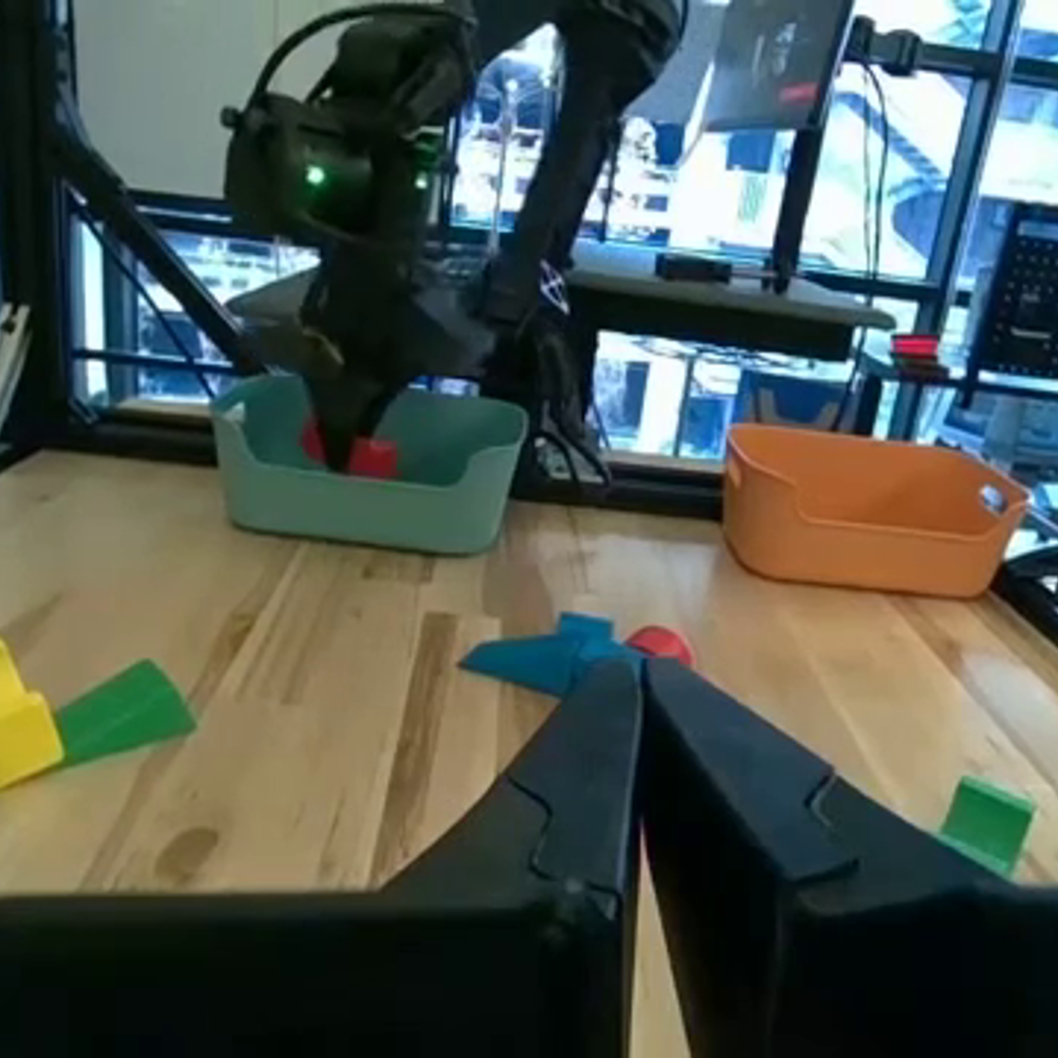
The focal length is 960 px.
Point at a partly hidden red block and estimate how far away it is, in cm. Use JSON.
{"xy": [371, 459], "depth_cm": 65.1}
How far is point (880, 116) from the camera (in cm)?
328.6
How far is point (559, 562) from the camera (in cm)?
64.4
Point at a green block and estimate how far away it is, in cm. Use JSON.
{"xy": [130, 715], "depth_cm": 39.0}
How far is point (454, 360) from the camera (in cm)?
59.3
